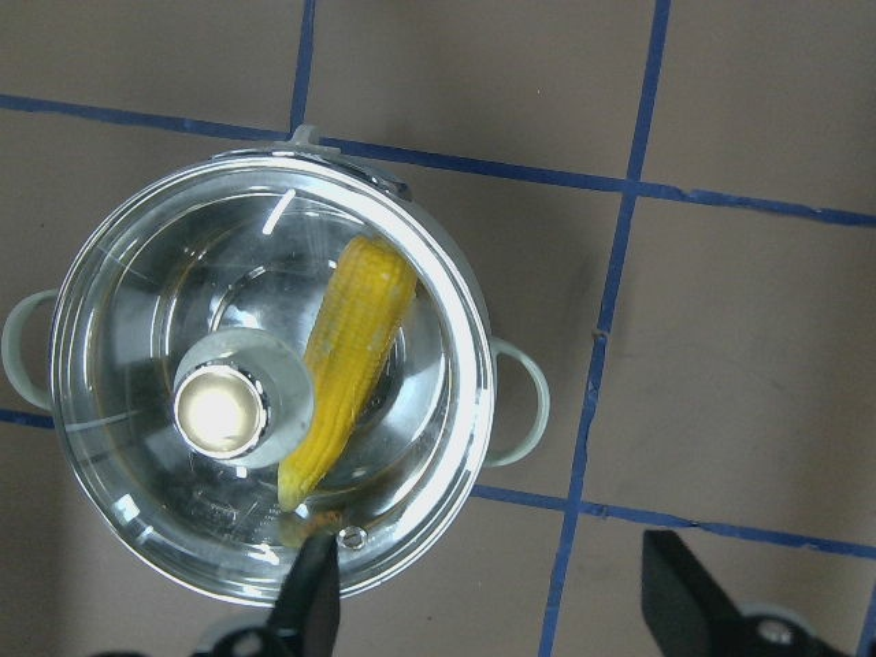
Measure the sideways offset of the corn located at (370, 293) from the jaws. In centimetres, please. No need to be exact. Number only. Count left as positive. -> 5
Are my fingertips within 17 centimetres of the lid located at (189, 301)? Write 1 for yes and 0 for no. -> 0
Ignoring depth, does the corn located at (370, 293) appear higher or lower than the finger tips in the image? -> higher
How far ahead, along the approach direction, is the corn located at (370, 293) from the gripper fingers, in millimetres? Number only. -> 217
